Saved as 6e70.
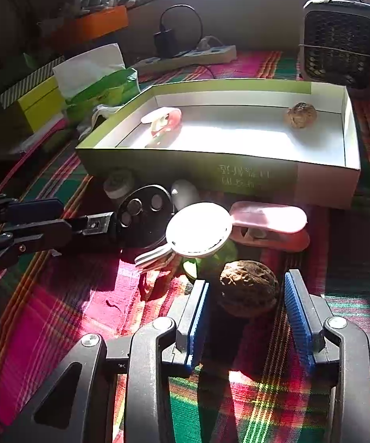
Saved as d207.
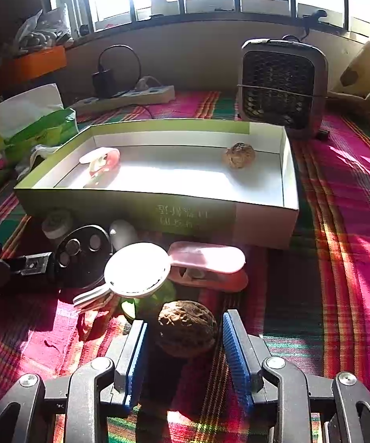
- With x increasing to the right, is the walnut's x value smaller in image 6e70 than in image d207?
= no
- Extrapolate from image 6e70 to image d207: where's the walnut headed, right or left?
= left
